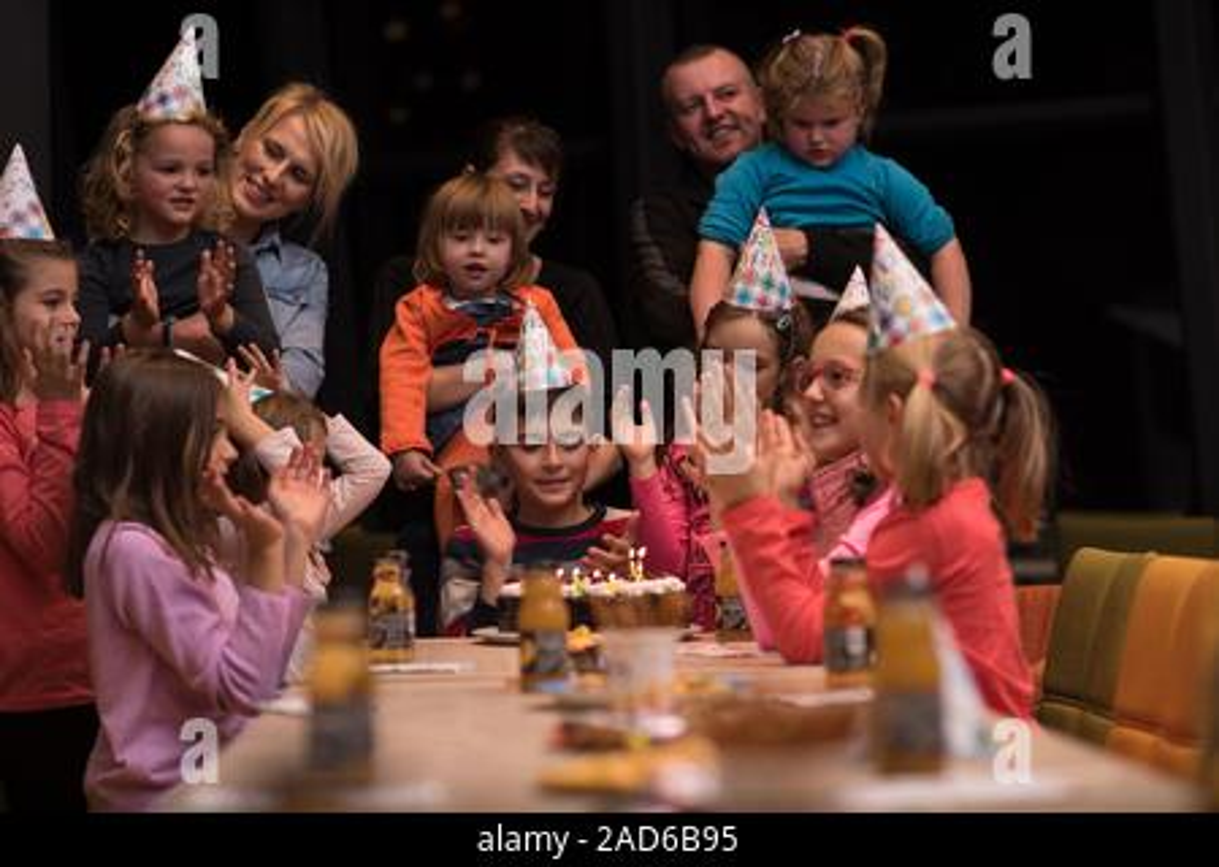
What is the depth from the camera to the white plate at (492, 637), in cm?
396.2
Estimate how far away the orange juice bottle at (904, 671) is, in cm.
203.7
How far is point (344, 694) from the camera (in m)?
2.152
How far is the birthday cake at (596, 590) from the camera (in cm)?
382.0
